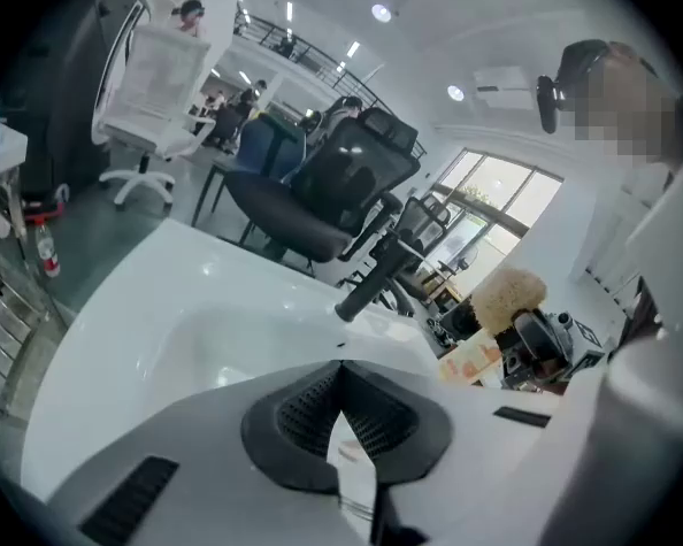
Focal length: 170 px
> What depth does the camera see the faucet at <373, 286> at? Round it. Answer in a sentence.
From the viewpoint of this photo, the faucet at <373, 286> is 29 centimeters away.
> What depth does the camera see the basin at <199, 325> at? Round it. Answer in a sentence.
From the viewpoint of this photo, the basin at <199, 325> is 17 centimeters away.
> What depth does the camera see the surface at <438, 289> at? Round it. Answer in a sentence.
From the viewpoint of this photo, the surface at <438, 289> is 301 centimeters away.
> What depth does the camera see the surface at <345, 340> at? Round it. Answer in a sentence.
From the viewpoint of this photo, the surface at <345, 340> is 30 centimeters away.
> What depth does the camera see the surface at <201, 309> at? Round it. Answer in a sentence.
From the viewpoint of this photo, the surface at <201, 309> is 18 centimeters away.
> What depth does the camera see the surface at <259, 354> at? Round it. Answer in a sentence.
From the viewpoint of this photo, the surface at <259, 354> is 20 centimeters away.
